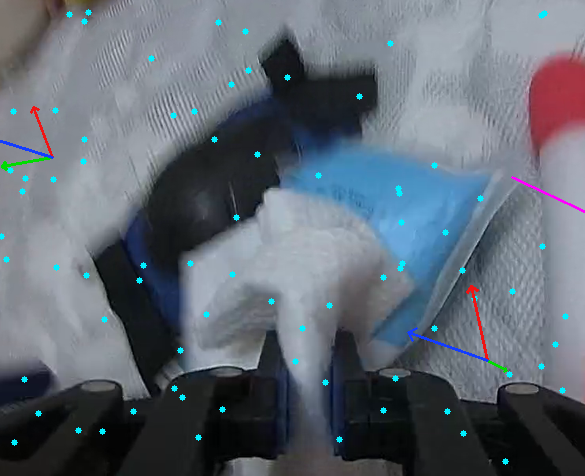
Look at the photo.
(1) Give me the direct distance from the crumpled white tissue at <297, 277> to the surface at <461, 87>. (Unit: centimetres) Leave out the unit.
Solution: 13.0
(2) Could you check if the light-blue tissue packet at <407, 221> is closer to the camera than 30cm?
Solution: yes
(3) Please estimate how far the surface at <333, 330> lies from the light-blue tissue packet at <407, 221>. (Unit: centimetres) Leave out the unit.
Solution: 4.9
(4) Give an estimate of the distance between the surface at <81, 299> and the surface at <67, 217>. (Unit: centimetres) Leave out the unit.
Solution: 5.7
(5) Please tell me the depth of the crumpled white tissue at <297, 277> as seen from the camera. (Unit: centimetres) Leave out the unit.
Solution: 12.7
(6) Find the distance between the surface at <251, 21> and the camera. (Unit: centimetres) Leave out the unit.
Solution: 30.6
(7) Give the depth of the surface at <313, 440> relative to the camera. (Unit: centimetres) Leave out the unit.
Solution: 12.2
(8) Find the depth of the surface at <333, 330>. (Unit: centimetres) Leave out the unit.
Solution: 12.6
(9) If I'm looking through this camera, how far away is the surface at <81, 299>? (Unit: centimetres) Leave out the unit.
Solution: 28.8
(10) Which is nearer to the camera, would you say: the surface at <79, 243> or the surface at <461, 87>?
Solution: surface at <461, 87>
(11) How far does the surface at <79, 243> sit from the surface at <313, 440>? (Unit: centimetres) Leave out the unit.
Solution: 22.1
